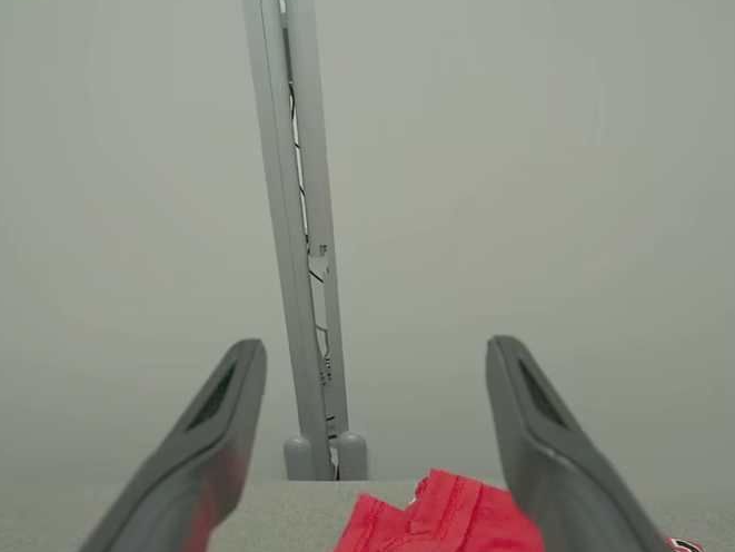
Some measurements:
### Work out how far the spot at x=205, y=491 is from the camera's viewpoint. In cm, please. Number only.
8.2

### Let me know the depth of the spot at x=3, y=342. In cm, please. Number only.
73.4

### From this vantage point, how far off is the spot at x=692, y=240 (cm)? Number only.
61.4

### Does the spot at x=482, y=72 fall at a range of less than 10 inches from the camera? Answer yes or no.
No.

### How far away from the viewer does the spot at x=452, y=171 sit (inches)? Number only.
24.4

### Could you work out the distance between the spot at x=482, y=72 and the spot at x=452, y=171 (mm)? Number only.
110

